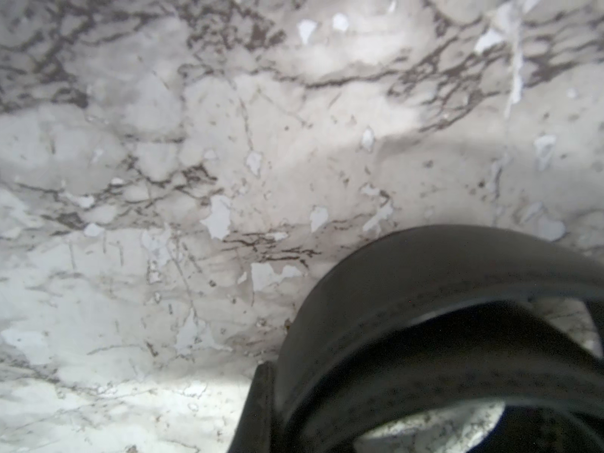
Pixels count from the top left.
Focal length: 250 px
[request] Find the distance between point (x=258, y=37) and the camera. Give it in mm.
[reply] 66
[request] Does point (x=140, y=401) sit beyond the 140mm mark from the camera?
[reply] No
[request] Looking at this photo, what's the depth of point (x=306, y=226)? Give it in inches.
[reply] 3.2
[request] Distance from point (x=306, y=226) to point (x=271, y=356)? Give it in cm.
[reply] 4.9
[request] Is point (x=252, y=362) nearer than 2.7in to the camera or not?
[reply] No
